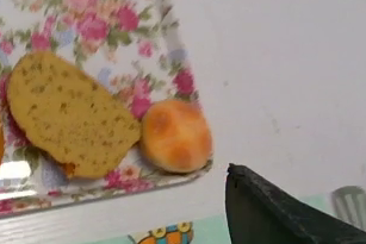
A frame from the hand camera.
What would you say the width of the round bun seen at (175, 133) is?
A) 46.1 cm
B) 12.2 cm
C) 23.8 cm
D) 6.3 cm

D

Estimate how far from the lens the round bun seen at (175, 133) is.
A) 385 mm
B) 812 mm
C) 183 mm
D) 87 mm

A

